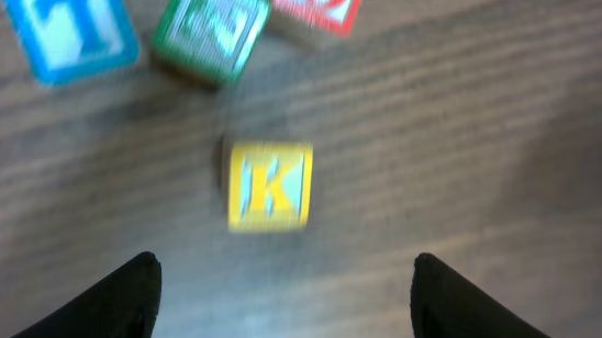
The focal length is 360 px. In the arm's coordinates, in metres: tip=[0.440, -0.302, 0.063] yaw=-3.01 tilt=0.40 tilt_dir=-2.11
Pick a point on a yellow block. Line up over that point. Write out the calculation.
Yellow block: at (269, 166)
Spot straight below the gripper: (254, 227)
Offset right in the picture: about 0.006 m
Offset up in the picture: about 0.022 m
Picture right, in the arm's axes = (cos(yaw), sin(yaw)) = (cos(-3.01), sin(-3.01)) = (-0.991, -0.131)
Picture up, in the arm's axes = (-sin(yaw), cos(yaw)) = (0.131, -0.991)
Move = offset right * picture right + offset up * picture up = 0.006 * (-0.991, -0.131) + 0.022 * (0.131, -0.991) = (-0.003, -0.023) m
Target = tip + move = (0.440, -0.302) + (-0.003, -0.023) = (0.437, -0.325) m
Distance to move = sqrt((-0.003)^2 + (-0.023)^2) = 0.023 m
Lined up before the move (within 0.02 m)? 0.023 >= 0.02, so no
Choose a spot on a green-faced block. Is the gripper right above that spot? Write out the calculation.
Green-faced block: at (218, 12)
Spot straight below the gripper: (254, 227)
Offset right in the picture: about -0.012 m
Offset up in the picture: about 0.073 m
Picture right, in the arm's axes = (cos(yaw), sin(yaw)) = (cos(-3.01), sin(-3.01)) = (-0.991, -0.131)
Picture up, in the arm's axes = (-sin(yaw), cos(yaw)) = (0.131, -0.991)
Move = offset right * picture right + offset up * picture up = -0.012 * (-0.991, -0.131) + 0.073 * (0.131, -0.991) = (0.021, -0.071) m
Target = tip + move = (0.440, -0.302) + (0.021, -0.071) = (0.461, -0.373) m
Distance to move = sqrt(0.021^2 + (-0.071)^2) = 0.074 m
Lined up (within 0.02 m)? 0.074 >= 0.02, so no
